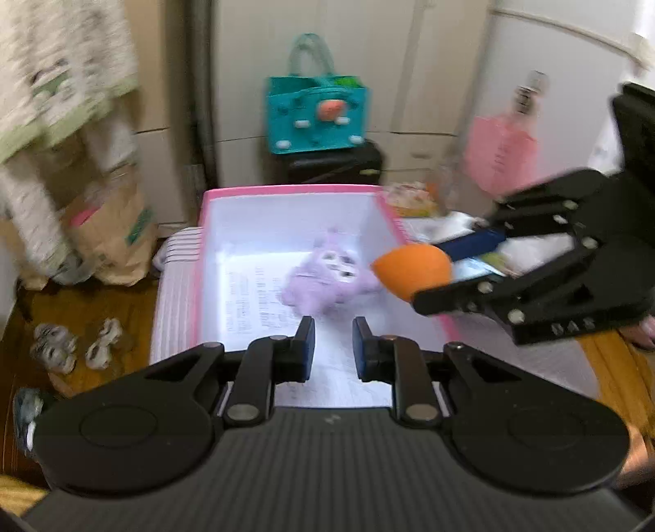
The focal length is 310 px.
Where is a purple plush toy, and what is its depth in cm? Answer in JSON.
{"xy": [330, 278], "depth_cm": 35.2}
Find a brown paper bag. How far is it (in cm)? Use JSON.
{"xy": [117, 237], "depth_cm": 80.5}
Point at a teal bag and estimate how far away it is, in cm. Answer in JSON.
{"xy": [315, 113], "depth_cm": 80.6}
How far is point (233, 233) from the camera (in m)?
0.37
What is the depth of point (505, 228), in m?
0.18
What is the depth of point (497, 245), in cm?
18.1
